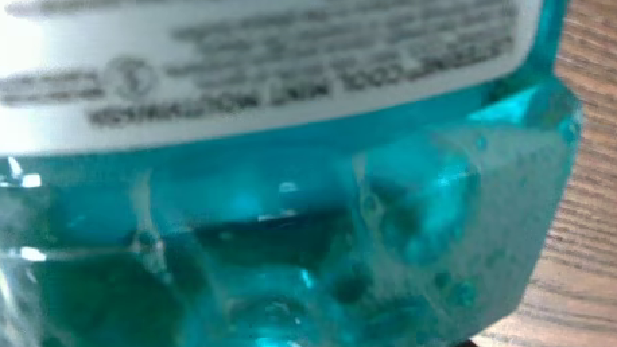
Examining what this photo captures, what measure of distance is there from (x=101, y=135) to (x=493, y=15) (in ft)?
0.20

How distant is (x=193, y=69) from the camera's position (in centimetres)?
6.0

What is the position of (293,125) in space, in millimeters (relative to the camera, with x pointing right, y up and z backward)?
(-2, 7, -66)

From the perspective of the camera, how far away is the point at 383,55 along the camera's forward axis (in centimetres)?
6.4

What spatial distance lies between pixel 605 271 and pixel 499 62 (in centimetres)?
6.8

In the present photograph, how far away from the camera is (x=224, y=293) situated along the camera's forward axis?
0.06 meters

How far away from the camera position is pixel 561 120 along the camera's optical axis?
3.04 inches

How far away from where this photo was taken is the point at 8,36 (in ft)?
0.18

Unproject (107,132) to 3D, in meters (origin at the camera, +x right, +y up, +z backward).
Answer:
(-0.029, 0.006, -0.061)

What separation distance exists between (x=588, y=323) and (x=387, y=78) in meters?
0.10

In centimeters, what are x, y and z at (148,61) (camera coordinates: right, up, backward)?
(-2.1, 1.5, -5.8)

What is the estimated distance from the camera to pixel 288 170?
2.46 inches

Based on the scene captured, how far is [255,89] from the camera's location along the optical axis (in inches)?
2.46

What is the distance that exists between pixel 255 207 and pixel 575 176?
2.64 inches

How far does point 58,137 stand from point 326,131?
0.04m

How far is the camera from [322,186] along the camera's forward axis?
6.2 cm

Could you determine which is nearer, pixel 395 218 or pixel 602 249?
pixel 395 218

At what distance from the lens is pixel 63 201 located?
5.9 centimetres

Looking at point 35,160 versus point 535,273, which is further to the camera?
point 535,273
